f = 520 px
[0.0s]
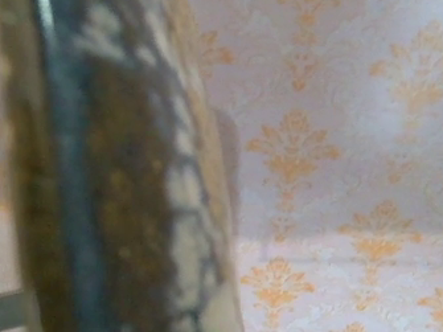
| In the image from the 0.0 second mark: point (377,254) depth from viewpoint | 38 centimeters |
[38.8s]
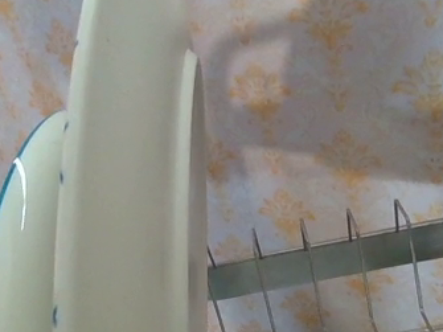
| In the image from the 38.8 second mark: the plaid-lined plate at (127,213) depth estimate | 7 centimeters |
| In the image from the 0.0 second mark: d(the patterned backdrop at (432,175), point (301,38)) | 12 centimeters |
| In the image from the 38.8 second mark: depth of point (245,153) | 49 centimeters |
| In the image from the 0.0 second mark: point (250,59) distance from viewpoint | 32 centimeters |
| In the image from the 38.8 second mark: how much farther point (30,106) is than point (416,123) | 24 centimeters |
